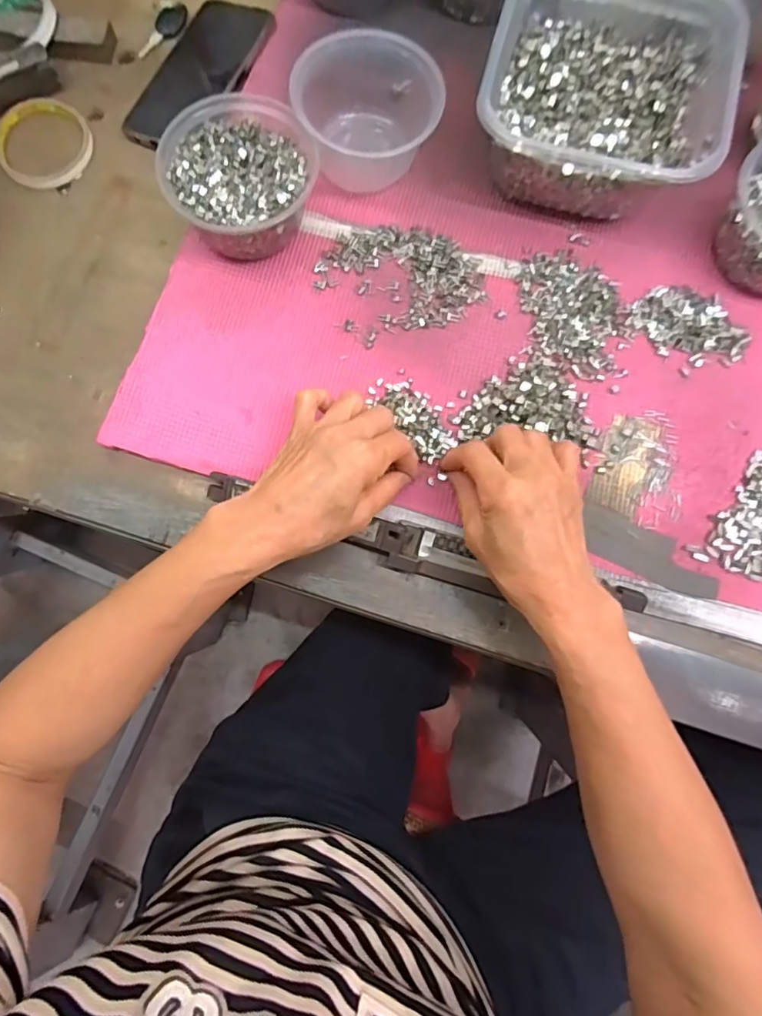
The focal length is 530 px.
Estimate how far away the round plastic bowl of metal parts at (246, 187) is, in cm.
41.4
